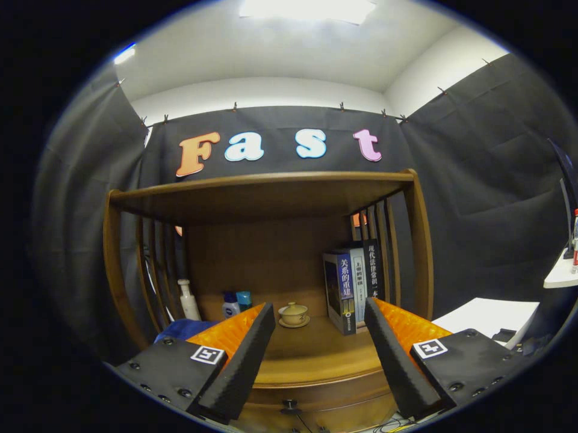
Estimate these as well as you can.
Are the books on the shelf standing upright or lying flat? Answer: Standing upright
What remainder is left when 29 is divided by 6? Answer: Dividing 29 by 6 leaves a remainder of 5.
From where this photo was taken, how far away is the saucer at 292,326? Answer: ~521mm
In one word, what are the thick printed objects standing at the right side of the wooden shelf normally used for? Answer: Reading
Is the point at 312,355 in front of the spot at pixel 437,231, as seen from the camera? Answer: Yes
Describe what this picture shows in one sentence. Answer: A gripper with two dark fingers points at a wooden shelf holding books, bottles and a lidded cup, with dark cloth and colourful letters behind it.
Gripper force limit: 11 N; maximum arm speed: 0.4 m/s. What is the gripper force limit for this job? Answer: 11 N
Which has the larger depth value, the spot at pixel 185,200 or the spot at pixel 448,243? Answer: The spot at pixel 448,243
